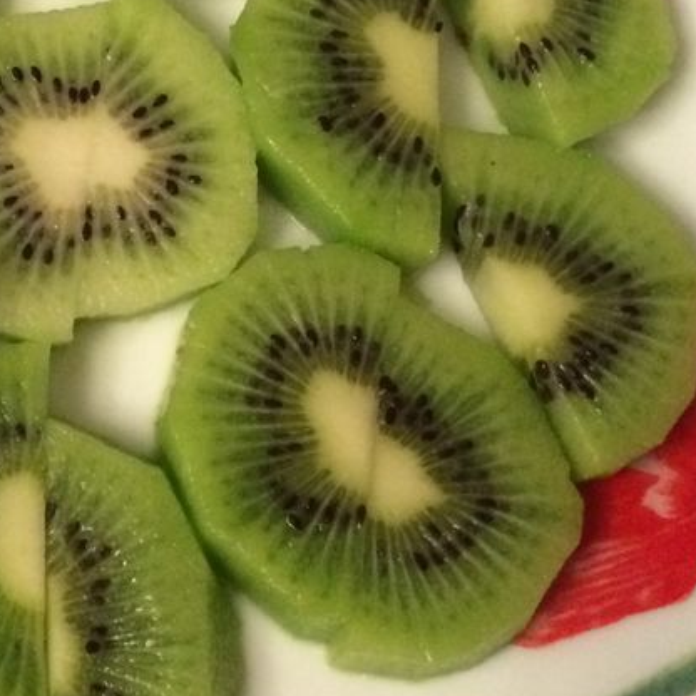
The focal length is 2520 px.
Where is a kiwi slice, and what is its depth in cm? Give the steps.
Position in the image: (363, 462)
Endpoints: (214, 291), (514, 629)
Size in the image = sqrt((514 - 214)^2 + (629 - 291)^2) = 452 px
Real size ≈ 5.7 cm
Distance = focal length * real size / size in the image = 2520 * 5.7 / 452 = 31.8 cm
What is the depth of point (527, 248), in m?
0.33
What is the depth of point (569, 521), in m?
0.31
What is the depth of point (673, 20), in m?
0.34
